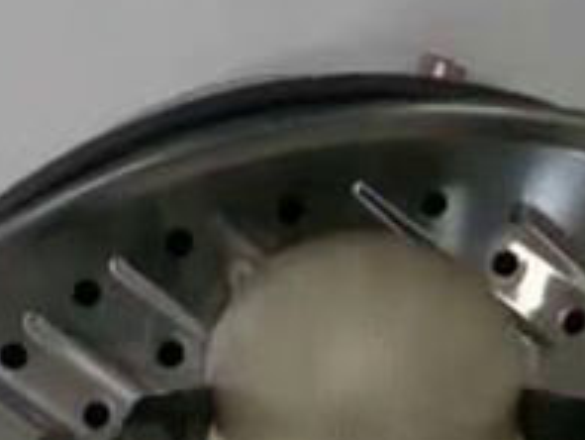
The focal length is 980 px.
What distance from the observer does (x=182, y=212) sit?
0.749ft

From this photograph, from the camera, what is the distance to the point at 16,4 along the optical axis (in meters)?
0.359

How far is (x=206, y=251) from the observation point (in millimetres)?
234

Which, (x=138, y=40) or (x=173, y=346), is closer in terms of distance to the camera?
(x=173, y=346)

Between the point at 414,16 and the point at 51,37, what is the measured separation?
0.454 feet

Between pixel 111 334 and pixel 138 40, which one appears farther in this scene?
pixel 138 40

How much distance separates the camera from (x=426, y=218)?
0.242 m

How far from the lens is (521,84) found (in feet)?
1.264

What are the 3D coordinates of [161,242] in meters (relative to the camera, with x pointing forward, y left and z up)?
(0.231, 0.031, -0.005)

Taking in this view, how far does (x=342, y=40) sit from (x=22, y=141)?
5.04 inches

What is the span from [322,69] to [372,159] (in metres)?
0.151

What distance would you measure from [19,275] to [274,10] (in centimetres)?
18.2

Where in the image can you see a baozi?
(366, 343)

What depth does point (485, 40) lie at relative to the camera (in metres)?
0.382

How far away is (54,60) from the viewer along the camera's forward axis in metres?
0.364

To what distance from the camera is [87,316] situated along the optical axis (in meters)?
0.234

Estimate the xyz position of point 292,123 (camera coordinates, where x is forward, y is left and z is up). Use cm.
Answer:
(16.9, 0.0, 1.7)
